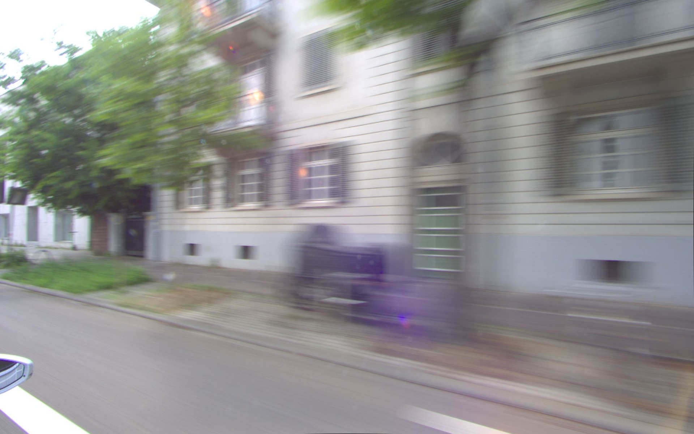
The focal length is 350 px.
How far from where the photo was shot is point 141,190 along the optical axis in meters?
19.0

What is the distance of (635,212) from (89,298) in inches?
451

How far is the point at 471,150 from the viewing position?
4.12m

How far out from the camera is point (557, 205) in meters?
7.59

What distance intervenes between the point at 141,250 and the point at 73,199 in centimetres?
388

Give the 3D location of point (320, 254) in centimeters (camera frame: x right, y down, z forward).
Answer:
(-43, 47, 556)

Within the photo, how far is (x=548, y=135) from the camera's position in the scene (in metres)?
7.62

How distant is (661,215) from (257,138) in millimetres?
8291

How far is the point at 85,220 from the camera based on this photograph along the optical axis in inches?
895

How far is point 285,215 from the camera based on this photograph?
11.4 m

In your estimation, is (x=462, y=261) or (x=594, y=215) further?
(x=594, y=215)

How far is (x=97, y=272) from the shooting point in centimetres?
1025

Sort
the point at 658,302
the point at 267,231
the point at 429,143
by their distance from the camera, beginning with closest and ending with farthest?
the point at 658,302, the point at 429,143, the point at 267,231

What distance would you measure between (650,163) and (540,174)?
1852 mm

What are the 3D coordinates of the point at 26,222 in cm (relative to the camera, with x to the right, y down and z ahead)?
(-2584, -4, 2857)

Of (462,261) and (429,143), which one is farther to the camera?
(429,143)

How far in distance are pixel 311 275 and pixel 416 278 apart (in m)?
4.47

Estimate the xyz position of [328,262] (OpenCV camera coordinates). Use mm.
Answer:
(-288, 579, 5510)

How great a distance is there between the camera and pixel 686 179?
641cm

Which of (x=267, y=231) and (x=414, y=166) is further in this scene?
(x=267, y=231)

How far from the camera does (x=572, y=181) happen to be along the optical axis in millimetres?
7377

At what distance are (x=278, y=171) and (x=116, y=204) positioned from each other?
37.5 ft

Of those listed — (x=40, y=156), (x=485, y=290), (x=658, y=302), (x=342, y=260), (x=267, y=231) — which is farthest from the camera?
(x=40, y=156)
